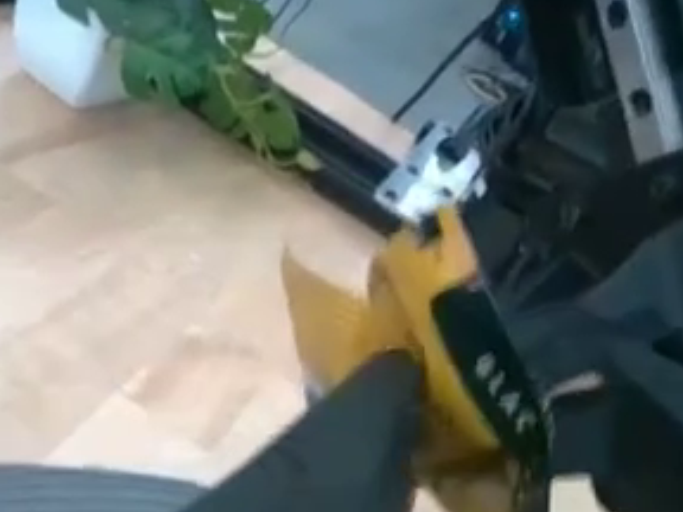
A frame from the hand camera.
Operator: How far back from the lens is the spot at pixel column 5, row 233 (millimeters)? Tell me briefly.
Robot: Around 382 mm.
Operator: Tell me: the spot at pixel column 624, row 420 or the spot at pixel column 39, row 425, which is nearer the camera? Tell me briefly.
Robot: The spot at pixel column 624, row 420, I think.
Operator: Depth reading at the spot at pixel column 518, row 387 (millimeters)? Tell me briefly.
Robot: I'd estimate 96 mm.
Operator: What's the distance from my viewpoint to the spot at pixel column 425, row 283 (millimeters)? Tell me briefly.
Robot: Estimated at 97 mm.
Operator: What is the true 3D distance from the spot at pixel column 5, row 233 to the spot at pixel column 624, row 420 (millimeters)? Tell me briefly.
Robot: 350 mm or so.
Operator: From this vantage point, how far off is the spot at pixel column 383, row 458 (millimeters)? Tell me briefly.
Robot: 77 mm or so.
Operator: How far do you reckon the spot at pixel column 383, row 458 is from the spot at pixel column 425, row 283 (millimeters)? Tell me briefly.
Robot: About 27 mm, straight-line.
